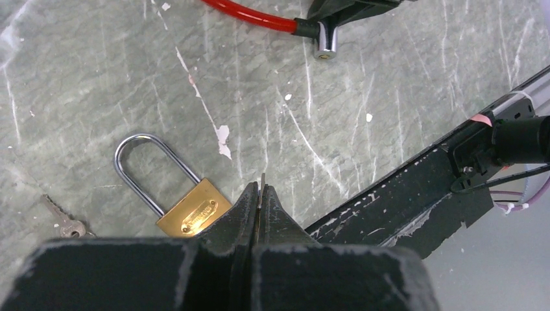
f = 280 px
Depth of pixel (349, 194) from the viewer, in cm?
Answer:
Around 32.0 cm.
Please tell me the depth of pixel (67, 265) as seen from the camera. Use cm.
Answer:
Around 3.2 cm.
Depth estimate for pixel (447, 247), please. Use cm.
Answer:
Around 37.1 cm.
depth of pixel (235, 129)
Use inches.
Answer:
Around 10.8 in.
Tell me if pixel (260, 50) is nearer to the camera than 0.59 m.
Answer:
Yes.
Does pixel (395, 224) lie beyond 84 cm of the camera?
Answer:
No.
